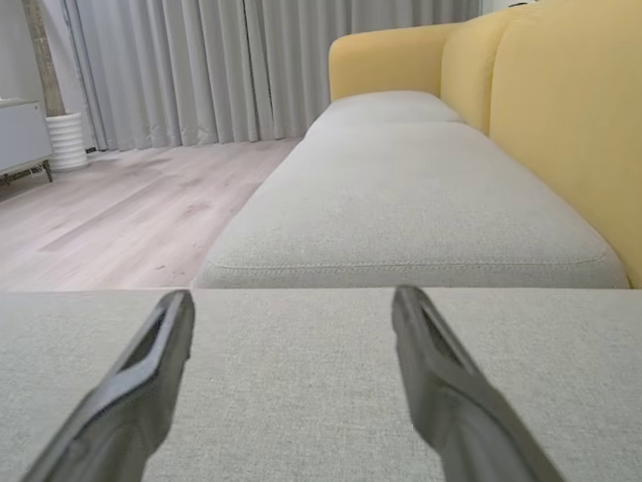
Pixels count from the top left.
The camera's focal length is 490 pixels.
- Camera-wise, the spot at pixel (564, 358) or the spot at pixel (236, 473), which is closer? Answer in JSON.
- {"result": "spot at pixel (236, 473)"}
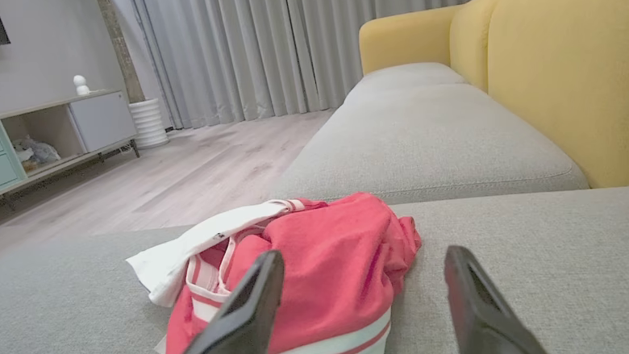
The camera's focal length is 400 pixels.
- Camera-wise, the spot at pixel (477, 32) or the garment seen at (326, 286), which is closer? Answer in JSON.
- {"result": "garment seen at (326, 286)"}
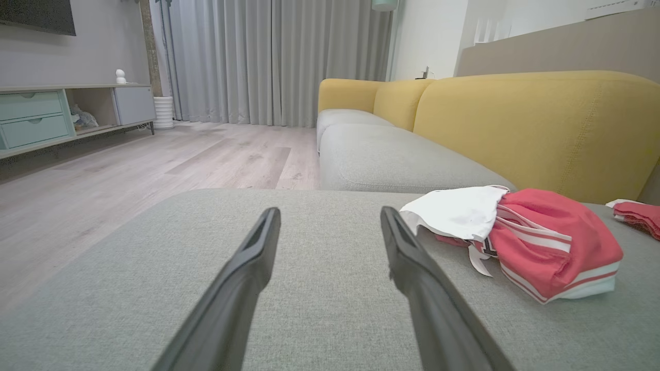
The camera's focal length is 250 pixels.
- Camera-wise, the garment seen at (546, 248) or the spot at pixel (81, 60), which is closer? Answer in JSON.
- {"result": "garment seen at (546, 248)"}
